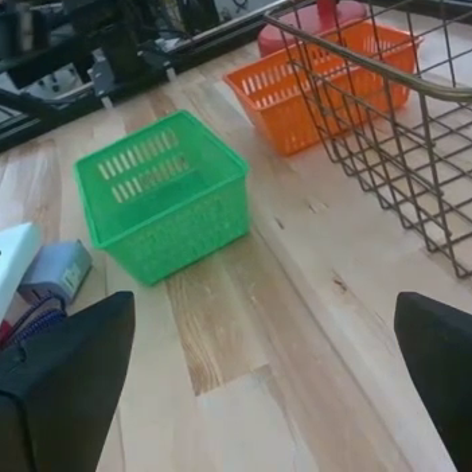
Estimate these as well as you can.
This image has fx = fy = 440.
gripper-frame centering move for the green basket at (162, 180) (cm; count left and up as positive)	(7, -4)
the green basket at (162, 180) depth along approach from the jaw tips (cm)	31
